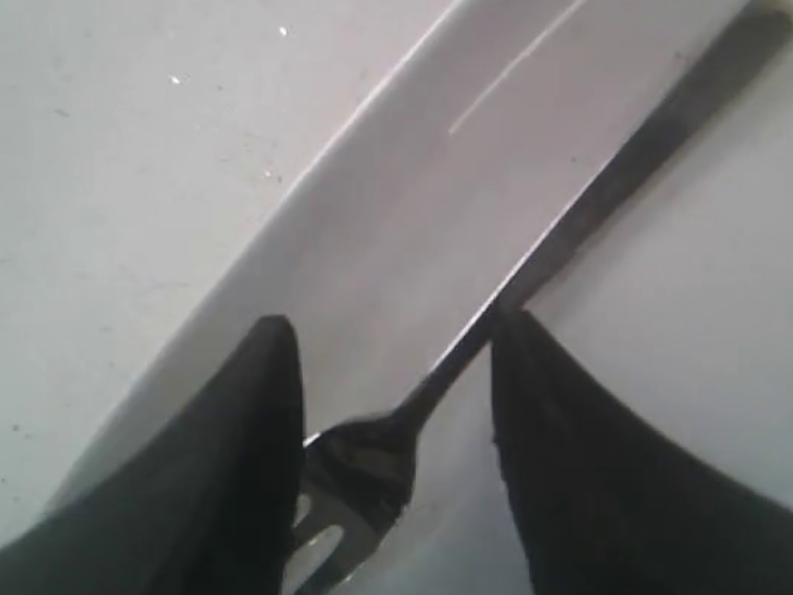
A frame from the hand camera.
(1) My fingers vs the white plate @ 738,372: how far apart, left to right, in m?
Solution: right by 0.071 meters
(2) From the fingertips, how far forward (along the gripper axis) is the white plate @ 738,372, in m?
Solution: 0.022 meters
